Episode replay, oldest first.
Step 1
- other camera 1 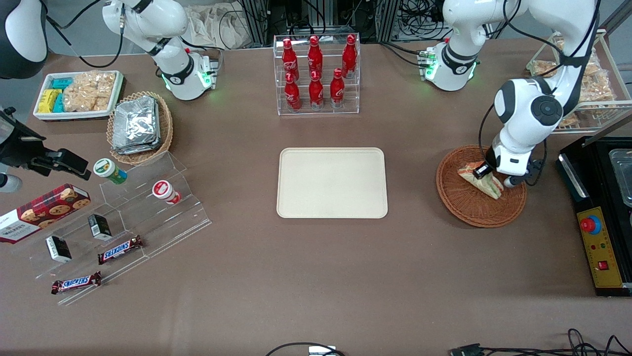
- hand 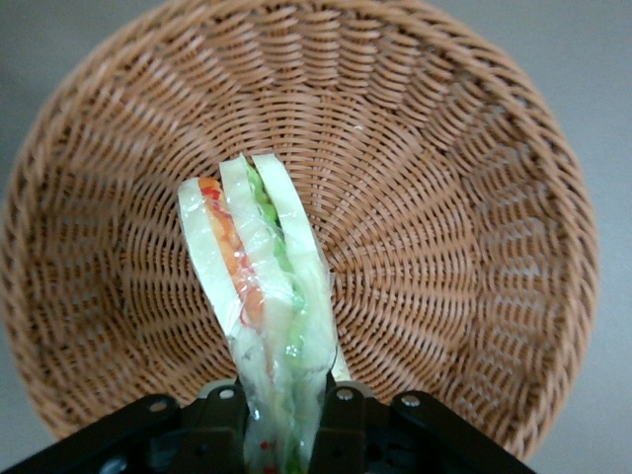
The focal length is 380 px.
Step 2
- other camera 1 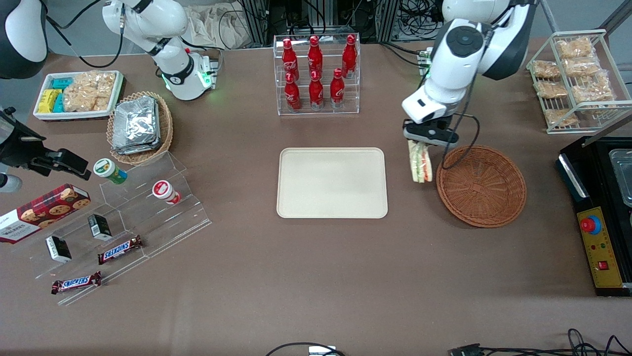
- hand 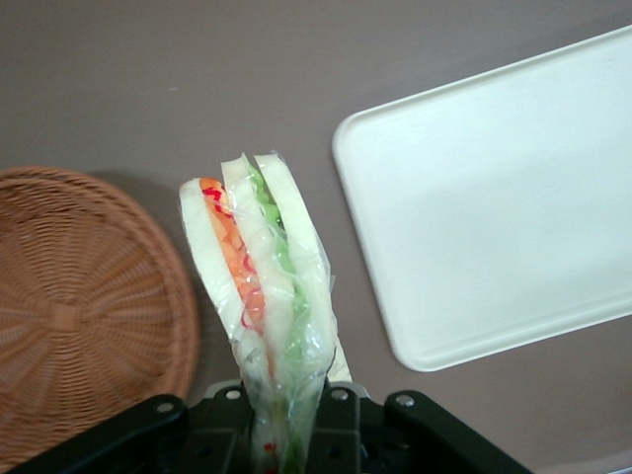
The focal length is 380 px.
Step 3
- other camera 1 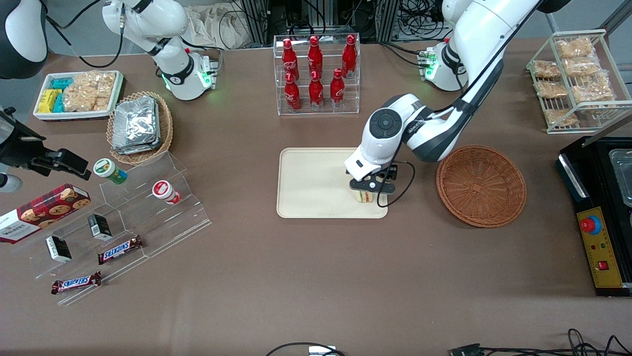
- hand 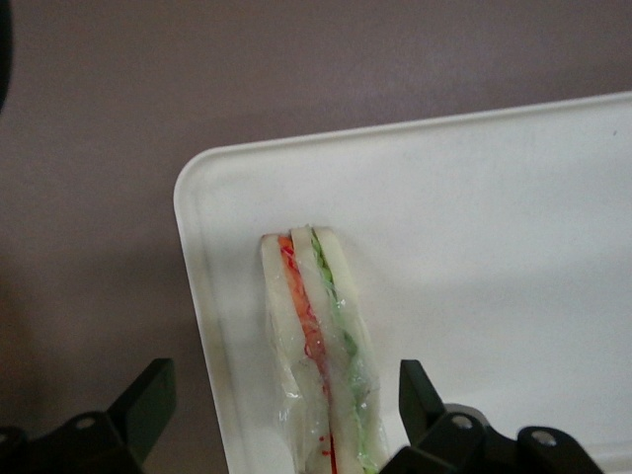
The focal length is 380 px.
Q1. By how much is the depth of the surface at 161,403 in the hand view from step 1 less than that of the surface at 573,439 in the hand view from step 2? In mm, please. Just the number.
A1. 273

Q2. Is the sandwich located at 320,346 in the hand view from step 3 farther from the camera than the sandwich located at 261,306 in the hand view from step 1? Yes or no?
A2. yes

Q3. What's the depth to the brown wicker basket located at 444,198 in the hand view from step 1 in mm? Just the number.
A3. 220

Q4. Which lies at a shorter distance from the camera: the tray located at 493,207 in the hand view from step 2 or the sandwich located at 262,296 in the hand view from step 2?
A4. sandwich

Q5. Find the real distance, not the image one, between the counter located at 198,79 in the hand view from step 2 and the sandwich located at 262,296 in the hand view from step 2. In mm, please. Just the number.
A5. 323

